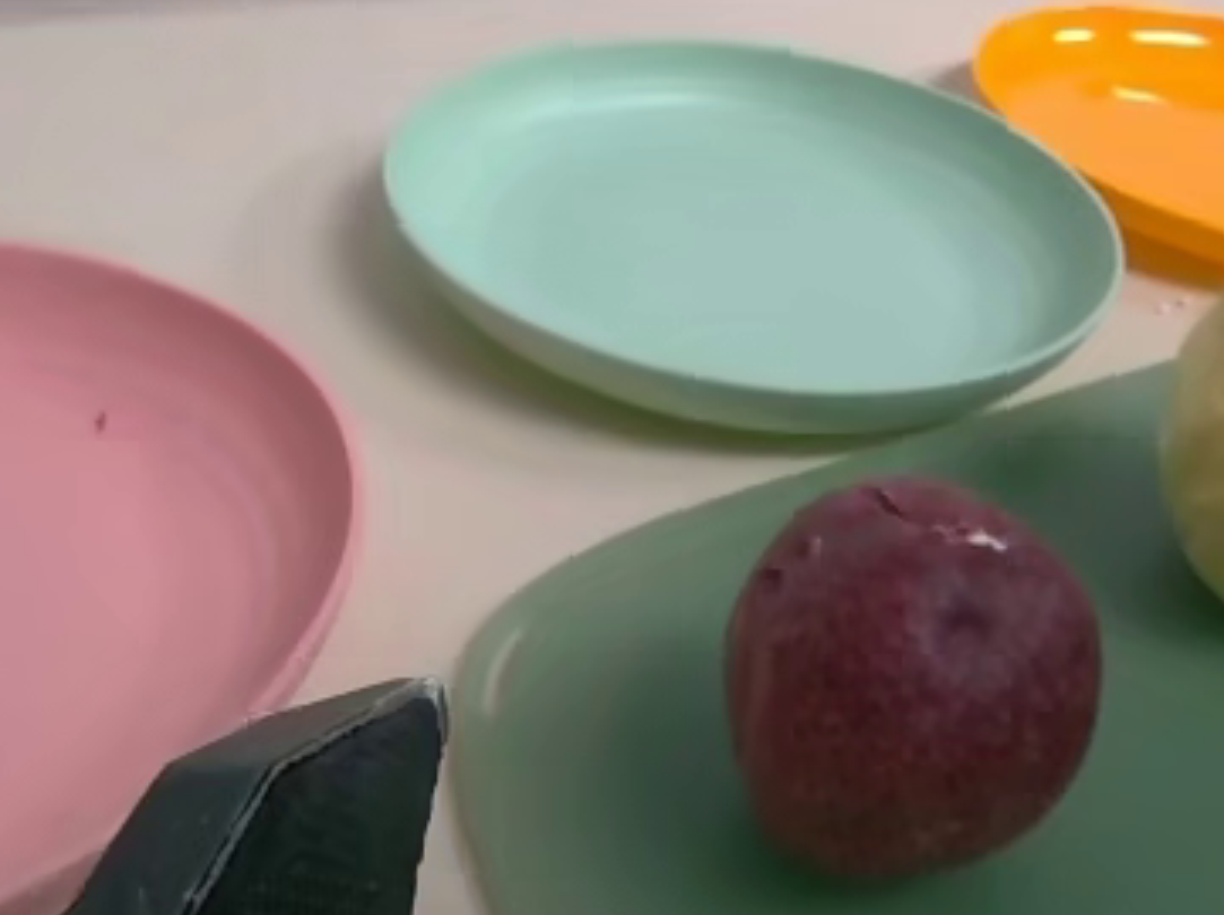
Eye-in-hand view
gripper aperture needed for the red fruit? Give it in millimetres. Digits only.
54
